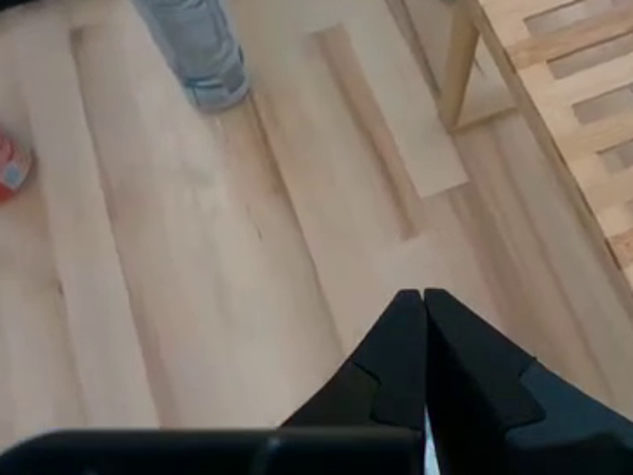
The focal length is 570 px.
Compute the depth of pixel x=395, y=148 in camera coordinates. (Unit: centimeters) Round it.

Approx. 45 cm

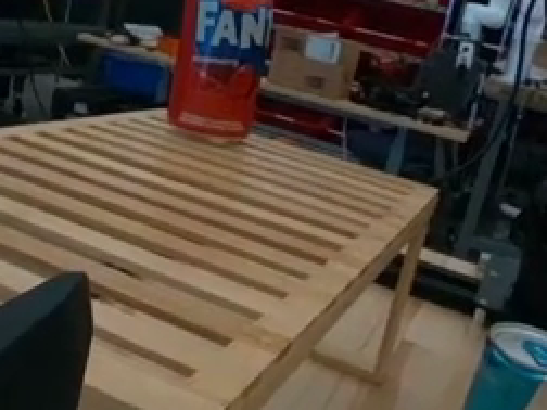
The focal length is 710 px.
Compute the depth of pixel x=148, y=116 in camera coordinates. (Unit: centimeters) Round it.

Approx. 58 cm

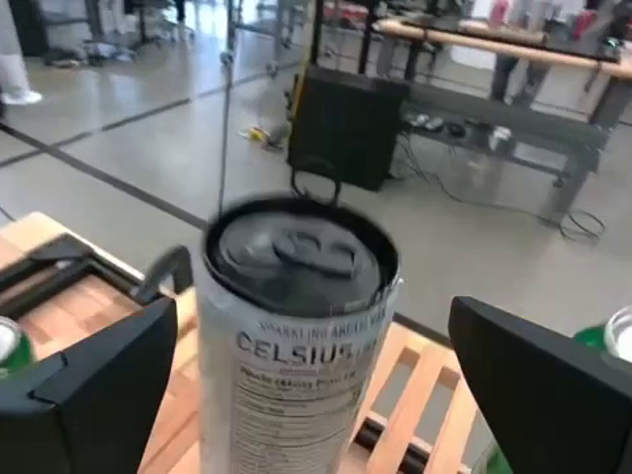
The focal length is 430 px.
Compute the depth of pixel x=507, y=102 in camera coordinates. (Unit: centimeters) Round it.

Approx. 268 cm

